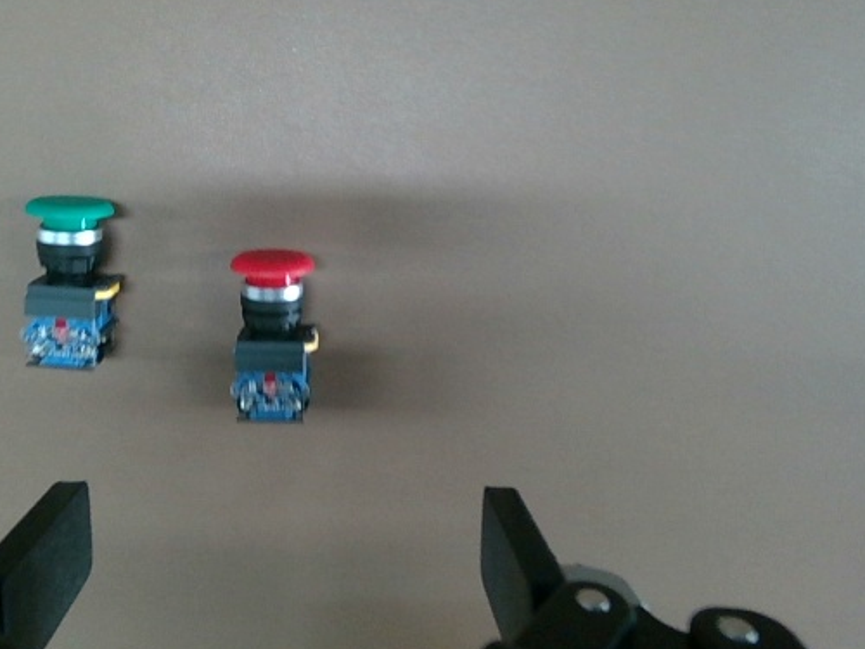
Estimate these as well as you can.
Operator: If each half of the frame held a separate inventory, which half's inventory, left or right, would contain the red button at (x=265, y=267)?
Robot: left
Operator: If the red button at (x=265, y=267) and the green-capped button at (x=64, y=213) were swept rightward together in the camera's view, which of the red button at (x=265, y=267) or the green-capped button at (x=64, y=213) would be at the back, liable to be bumped from behind?
Robot: the green-capped button
Operator: Poking the green-capped button at (x=64, y=213) so it moves away from the image's vertical centre line: left or right side?
Robot: right
